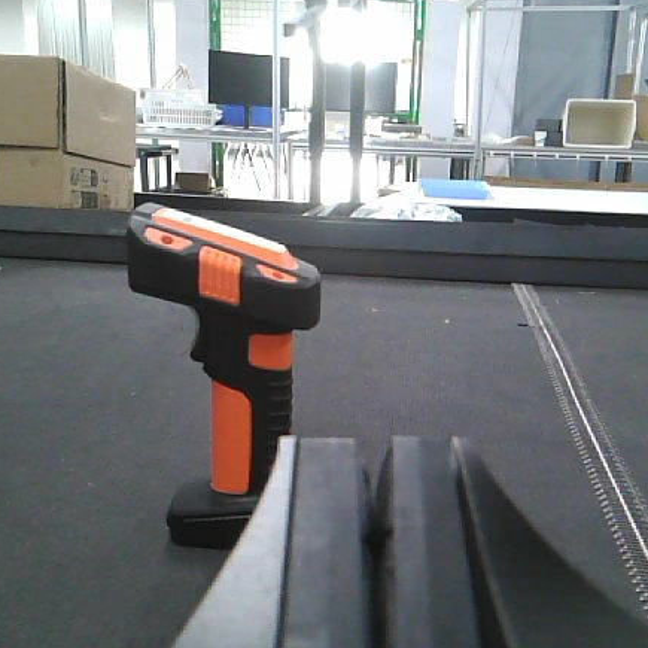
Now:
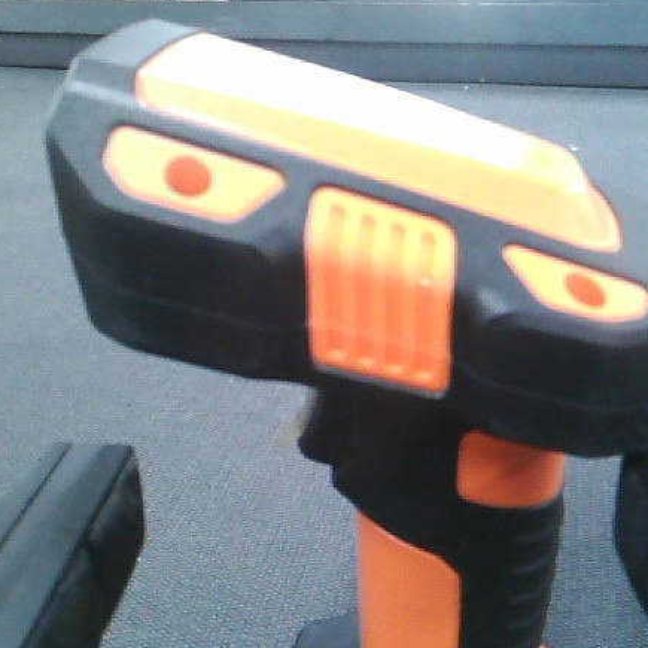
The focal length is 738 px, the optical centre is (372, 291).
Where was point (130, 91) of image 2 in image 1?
[149, 219]
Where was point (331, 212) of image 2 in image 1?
[205, 251]
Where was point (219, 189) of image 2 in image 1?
[175, 243]
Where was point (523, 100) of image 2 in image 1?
[347, 283]
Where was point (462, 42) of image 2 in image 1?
[306, 244]
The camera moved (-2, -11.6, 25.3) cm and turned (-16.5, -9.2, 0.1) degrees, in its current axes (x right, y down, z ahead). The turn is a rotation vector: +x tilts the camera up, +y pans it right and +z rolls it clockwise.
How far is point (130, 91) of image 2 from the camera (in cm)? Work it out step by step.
In image 1: (149, 219)
Lens distortion: small
Without the rotation = (149, 219) rotated by (16.5, 9.2, -0.1) degrees = (263, -1)
Parallax in x = 263 - 130 = 133 px
Pixels from centre = 263 - 372 = -109 px
Depth = (focal length · move right - pixels from centre · move ahead) / parallax = (738 · (-2) - (-109) · 25.3) / 133 = (-1476 - (-2757.7)) / 133 = 1281.7 / 133 = 9.6 cm
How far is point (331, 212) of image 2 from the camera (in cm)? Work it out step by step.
In image 1: (205, 251)
Lens distortion: small
Without the rotation = (205, 251) rotated by (16.5, 9.2, -0.1) degrees = (321, 32)
Parallax in y = 32 - 212 = -180 px
Pixels from centre = 32 - 291 = -259 px
Depth = (focal length · move down - pixels from centre · move ahead) / parallax = (738 · (-11.6) - (-259) · 25.3) / (-180) = (-8560.8 - (-6552.7)) / (-180) = -2008.1 / (-180) = 11.2 cm
